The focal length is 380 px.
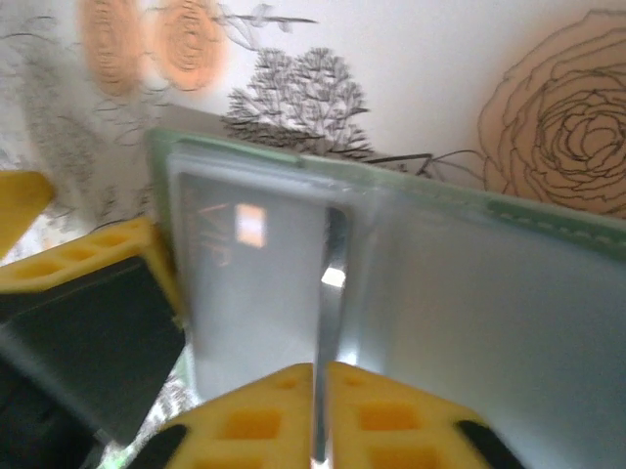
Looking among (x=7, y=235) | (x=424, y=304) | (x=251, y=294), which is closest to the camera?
(x=424, y=304)

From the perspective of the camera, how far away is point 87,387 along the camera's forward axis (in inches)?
3.81

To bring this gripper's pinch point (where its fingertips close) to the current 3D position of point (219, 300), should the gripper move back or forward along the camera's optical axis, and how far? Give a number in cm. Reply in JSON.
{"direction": "forward", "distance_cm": 2.9}

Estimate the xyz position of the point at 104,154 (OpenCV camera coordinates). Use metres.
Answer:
(-0.086, -0.032, 0.154)

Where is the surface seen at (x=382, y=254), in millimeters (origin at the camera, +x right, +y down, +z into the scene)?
(16, 5, 89)

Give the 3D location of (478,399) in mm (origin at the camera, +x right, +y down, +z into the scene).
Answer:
(37, 38, 86)

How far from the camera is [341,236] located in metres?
0.094

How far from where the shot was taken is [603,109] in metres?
0.062

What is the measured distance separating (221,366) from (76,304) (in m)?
0.058

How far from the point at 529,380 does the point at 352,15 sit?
86 millimetres

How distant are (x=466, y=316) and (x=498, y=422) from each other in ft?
0.089

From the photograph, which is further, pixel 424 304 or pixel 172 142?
pixel 172 142

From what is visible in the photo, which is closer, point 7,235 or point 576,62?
point 576,62

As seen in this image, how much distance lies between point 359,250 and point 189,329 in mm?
74

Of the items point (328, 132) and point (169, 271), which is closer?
point (328, 132)

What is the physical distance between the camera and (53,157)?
18.1 centimetres

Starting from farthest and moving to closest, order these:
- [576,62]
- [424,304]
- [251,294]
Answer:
[251,294]
[424,304]
[576,62]

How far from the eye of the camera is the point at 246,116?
10.5cm

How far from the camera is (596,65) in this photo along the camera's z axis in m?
0.061

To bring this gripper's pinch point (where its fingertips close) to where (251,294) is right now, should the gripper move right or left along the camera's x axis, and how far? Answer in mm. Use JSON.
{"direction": "left", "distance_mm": 20}

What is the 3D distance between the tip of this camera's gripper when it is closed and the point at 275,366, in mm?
30

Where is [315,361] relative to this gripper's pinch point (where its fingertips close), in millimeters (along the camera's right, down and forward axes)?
(-1, 1, 16)

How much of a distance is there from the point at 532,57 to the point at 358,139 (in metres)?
0.037

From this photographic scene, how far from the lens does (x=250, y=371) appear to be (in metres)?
0.127

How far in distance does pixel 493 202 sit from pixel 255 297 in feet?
0.233

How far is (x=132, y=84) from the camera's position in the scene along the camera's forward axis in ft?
0.428

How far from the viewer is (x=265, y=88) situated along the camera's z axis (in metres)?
0.099
